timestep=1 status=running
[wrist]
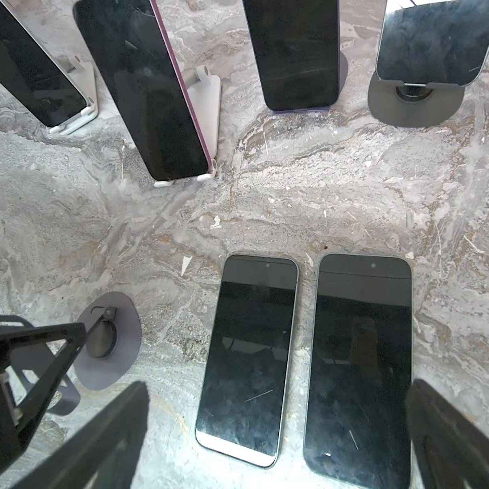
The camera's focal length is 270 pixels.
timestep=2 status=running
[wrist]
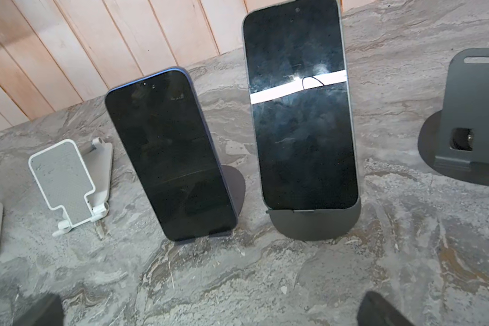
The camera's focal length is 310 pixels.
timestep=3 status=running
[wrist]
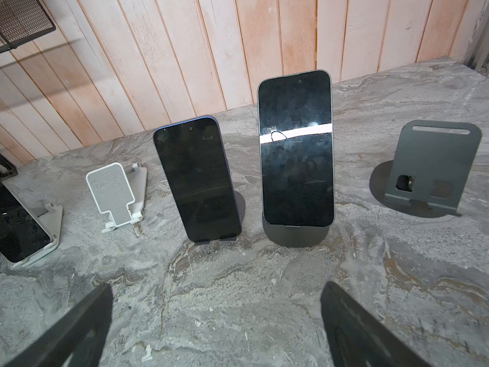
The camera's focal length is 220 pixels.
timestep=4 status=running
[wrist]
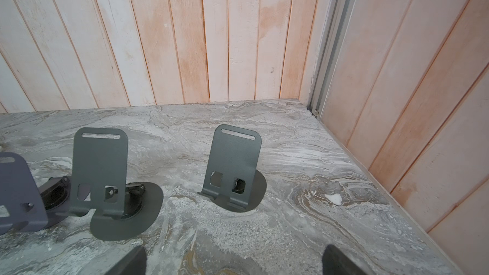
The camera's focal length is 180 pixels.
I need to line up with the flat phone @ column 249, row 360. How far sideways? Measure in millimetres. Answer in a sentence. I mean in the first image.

To line the gripper up with the flat phone @ column 249, row 360, it needs to move 20 millimetres left.

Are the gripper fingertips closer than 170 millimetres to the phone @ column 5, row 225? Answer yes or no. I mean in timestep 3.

no

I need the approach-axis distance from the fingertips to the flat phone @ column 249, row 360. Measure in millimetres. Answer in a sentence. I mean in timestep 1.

The axial distance from the jaws to the flat phone @ column 249, row 360 is 97 millimetres.

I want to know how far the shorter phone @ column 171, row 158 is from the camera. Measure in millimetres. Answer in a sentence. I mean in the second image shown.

Looking through the camera, the shorter phone @ column 171, row 158 is about 257 millimetres away.

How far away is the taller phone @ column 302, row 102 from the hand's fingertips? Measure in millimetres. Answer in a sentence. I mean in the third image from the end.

From the end effector fingertips to the taller phone @ column 302, row 102 it is 167 millimetres.

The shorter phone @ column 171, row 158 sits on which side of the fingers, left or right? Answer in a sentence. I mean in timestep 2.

In the photo, the shorter phone @ column 171, row 158 is found to the left of the gripper.

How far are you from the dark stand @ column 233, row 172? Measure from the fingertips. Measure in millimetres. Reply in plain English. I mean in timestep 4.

Distance from the fingertips to the dark stand @ column 233, row 172: 123 millimetres.

